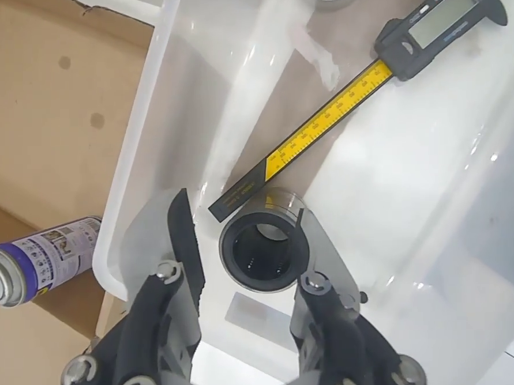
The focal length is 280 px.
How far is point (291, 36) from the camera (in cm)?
18.8
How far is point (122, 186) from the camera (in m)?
0.14
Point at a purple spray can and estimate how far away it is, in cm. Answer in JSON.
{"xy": [32, 262], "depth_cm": 17.8}
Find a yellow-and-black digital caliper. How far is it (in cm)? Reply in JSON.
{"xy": [394, 59], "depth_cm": 16.3}
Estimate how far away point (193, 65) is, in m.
0.14
